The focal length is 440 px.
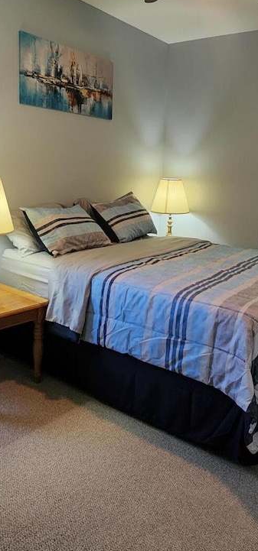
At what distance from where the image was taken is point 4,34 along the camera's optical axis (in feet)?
9.51

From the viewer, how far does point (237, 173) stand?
4.16 m

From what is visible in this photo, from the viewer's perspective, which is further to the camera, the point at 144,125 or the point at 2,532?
the point at 144,125

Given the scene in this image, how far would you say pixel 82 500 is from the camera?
1.84 metres

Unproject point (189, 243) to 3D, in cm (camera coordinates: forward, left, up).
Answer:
(347, -48, 27)

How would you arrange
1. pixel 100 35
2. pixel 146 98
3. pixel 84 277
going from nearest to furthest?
pixel 84 277, pixel 100 35, pixel 146 98

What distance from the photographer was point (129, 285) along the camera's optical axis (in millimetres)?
2321

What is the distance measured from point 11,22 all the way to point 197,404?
2.71 m

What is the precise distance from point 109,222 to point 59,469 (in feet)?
6.47

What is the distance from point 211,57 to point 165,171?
124cm

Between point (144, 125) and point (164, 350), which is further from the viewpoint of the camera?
point (144, 125)

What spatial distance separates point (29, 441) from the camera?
7.23 ft

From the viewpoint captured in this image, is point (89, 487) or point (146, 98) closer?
point (89, 487)

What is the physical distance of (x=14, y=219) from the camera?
3.12m

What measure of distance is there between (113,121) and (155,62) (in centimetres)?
92

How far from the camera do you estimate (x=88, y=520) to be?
5.73 ft

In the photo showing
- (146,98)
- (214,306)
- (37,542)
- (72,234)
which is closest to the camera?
(37,542)

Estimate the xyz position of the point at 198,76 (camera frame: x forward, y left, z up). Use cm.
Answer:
(425, -70, 201)

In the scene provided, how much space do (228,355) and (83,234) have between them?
1.51 m

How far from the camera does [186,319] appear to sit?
207 cm

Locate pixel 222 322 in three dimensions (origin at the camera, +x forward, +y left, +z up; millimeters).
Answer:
(1954, -413, -200)

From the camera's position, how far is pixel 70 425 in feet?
7.70

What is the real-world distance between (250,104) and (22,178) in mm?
2223
